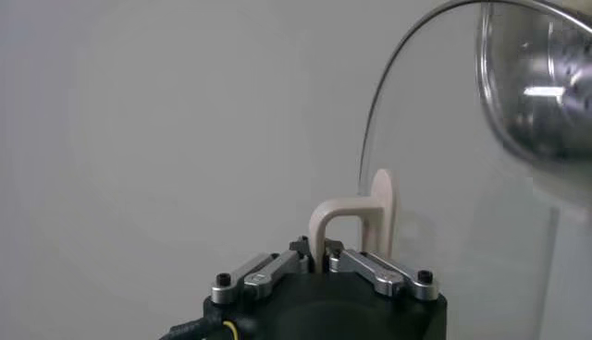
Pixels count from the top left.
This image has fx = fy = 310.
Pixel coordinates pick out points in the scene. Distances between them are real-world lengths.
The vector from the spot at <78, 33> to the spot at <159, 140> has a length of 26.1 centimetres.
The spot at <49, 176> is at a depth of 68.4 centimetres.
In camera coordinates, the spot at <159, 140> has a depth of 62.8 centimetres.
